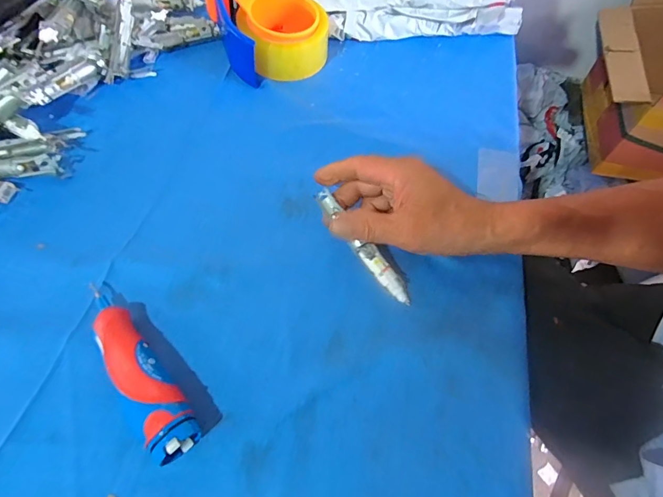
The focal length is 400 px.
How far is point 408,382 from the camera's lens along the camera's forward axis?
1.029 feet

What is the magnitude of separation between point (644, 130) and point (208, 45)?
0.75 m

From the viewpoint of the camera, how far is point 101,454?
0.30m

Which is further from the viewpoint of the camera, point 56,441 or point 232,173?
point 232,173

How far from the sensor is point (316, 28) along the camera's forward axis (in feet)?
1.51

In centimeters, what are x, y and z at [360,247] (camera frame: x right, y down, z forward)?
(2.6, 0.0, 34.4)

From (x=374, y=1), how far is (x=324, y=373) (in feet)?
1.47

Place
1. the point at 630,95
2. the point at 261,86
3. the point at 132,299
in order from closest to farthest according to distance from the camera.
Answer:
the point at 132,299 → the point at 261,86 → the point at 630,95

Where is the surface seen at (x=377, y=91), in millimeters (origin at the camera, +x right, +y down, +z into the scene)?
(54, -180, 461)

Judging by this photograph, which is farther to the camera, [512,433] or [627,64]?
[627,64]

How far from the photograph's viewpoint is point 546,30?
88.7 centimetres

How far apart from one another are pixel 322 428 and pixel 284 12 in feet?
1.47

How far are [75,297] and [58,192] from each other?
4.80 inches

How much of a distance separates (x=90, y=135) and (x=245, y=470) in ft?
1.23

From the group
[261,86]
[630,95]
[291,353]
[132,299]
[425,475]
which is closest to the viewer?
[425,475]

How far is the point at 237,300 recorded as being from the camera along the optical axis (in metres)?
0.35

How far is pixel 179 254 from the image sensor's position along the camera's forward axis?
0.38m

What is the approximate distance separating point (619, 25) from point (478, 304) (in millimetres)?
752

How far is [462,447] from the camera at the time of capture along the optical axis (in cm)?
29.2

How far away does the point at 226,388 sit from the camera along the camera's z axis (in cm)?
31.9

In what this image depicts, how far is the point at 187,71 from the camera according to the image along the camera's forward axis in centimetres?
49.8

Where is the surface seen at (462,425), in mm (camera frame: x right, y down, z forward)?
(100, 134, 298)
